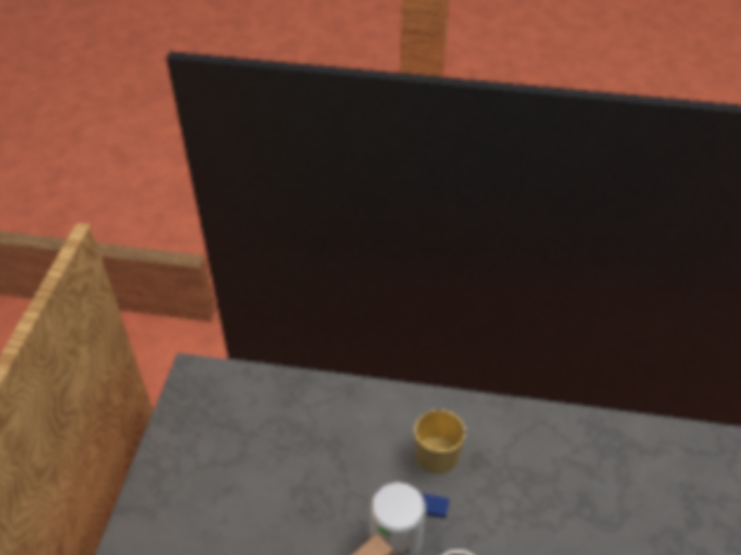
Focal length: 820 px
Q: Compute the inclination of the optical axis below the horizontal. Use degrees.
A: 46
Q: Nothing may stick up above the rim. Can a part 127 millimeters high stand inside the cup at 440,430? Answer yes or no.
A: No.
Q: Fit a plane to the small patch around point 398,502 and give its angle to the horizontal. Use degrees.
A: 0
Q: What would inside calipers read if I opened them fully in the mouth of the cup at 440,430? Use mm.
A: 72
